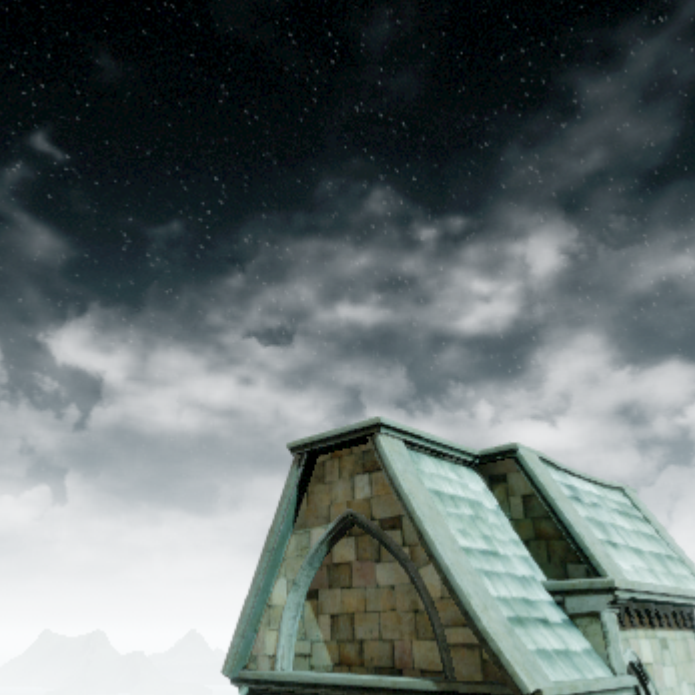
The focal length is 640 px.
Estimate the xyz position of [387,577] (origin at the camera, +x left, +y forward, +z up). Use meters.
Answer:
(-0.66, 11.78, -4.46)

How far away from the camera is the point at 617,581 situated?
1189 centimetres

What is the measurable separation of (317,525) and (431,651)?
3215 mm

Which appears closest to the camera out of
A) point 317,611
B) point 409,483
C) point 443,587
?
point 443,587

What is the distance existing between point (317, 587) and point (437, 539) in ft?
11.2

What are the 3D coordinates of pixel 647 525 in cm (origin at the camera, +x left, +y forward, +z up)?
(-748, 1721, -487)

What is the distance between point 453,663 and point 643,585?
4712mm

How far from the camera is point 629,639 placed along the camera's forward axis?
1334 centimetres

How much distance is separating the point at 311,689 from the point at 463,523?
4173mm

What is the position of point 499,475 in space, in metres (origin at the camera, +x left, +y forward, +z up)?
(-3.16, 14.19, -3.03)

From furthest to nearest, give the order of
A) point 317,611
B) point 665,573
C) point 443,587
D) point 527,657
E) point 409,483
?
point 665,573, point 317,611, point 409,483, point 443,587, point 527,657

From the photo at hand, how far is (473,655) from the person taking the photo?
1004cm

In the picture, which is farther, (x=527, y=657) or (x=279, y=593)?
(x=279, y=593)

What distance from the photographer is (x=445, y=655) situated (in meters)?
10.3

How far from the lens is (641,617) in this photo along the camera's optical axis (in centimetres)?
1401

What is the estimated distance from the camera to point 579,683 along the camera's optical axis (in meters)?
10.0

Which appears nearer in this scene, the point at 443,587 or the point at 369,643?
the point at 443,587

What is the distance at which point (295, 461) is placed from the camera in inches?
521

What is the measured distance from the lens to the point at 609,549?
1332cm

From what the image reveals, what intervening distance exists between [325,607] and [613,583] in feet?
17.1

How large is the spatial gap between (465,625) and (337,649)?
300 cm

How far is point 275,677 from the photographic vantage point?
1217 centimetres
